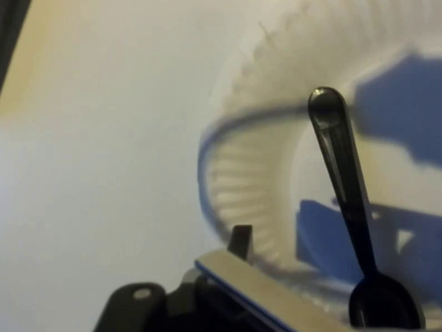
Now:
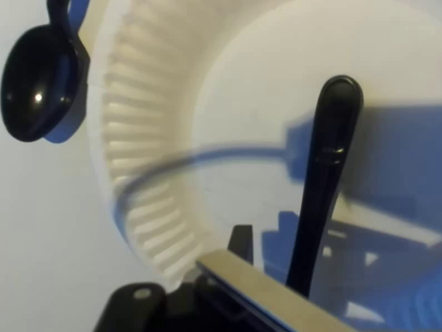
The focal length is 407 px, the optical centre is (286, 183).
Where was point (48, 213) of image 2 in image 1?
hidden
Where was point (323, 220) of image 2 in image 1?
moved
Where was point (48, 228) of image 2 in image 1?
hidden
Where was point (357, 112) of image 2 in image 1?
moved
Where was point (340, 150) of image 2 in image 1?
moved
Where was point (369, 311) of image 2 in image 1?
out of view
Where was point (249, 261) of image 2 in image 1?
on the gripper
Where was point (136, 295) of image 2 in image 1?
on the gripper
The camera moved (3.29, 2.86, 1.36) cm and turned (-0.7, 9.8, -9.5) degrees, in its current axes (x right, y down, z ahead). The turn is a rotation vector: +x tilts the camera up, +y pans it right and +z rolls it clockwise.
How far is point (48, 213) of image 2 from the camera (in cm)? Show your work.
Match in image 1: hidden, so can't triangulate
Depth ~ 22.7 cm
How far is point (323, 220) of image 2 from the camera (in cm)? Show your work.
Match in image 1: it moved, so can't triangulate
Depth ~ 18.0 cm
